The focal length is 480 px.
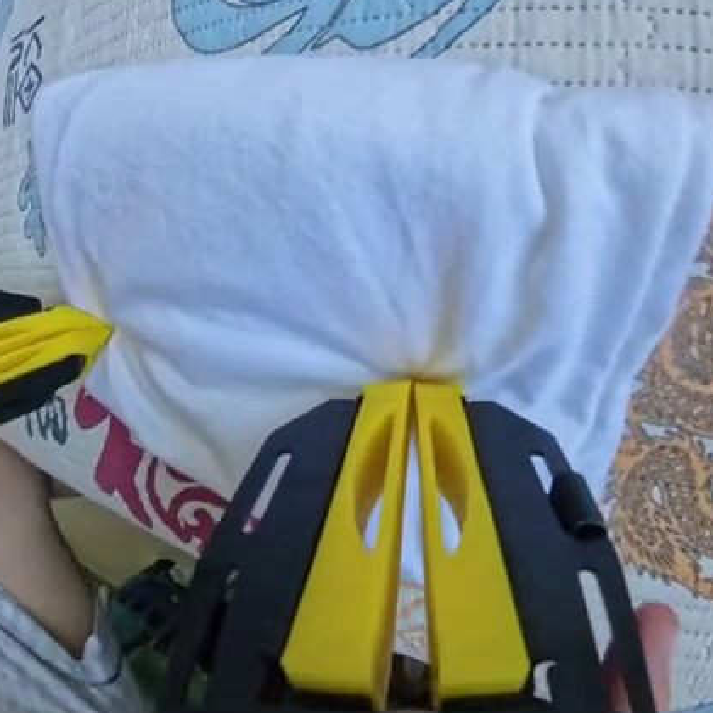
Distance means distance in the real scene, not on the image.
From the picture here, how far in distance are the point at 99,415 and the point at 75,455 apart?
0.220 feet

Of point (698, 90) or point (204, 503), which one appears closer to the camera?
point (698, 90)

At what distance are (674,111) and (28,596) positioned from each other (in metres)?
0.566

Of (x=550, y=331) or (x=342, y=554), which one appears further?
(x=550, y=331)

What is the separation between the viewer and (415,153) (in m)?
0.109

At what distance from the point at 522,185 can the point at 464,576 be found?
85 mm

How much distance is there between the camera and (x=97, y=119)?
0.502ft

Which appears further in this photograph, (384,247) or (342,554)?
(384,247)

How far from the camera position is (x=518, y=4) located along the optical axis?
137 millimetres

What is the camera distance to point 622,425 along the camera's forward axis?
145 mm

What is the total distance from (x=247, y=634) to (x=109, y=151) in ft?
0.531

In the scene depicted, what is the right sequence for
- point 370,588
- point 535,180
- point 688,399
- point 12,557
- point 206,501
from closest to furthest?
1. point 370,588
2. point 535,180
3. point 688,399
4. point 206,501
5. point 12,557

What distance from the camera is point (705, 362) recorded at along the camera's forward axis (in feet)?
0.444

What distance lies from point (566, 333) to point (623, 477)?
0.272 feet

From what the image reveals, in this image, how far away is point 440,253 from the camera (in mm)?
118

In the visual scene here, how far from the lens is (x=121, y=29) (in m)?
0.217

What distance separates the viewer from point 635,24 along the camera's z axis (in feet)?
0.397

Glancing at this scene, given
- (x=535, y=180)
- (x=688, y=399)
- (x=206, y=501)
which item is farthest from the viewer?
(x=206, y=501)

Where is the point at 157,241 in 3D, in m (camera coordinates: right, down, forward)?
(-0.069, -0.040, 0.157)

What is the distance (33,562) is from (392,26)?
1.725ft

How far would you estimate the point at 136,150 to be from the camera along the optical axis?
147 mm

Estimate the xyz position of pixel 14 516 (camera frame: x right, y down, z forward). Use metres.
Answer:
(-0.355, 0.152, 0.406)

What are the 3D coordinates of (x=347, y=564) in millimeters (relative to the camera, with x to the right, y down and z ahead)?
(-2, 34, 73)
